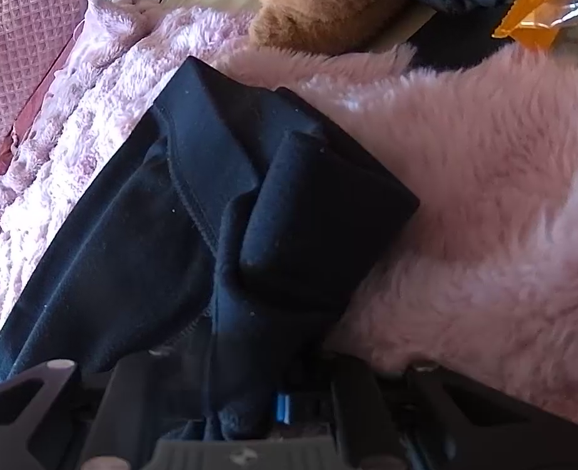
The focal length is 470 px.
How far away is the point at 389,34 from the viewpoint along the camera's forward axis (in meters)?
0.28

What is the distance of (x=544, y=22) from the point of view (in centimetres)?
12.1

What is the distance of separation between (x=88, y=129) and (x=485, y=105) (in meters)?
0.50

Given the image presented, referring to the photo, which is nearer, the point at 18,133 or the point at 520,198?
the point at 520,198

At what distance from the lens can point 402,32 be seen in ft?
0.88

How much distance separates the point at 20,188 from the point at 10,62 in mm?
1238

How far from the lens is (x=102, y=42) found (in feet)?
2.63

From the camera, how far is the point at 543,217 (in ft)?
0.33

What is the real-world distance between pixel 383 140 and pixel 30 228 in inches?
18.13

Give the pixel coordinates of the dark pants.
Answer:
(201, 227)

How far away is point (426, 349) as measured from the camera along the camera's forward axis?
101 mm

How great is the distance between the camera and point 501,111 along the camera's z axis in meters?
0.13

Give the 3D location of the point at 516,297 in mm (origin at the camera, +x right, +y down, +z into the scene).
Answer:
(51, 14, 95)

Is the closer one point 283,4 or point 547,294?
point 547,294

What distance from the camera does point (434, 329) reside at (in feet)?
0.34

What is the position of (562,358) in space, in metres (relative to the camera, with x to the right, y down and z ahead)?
(0.057, 0.025, 0.083)

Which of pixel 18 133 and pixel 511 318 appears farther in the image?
pixel 18 133
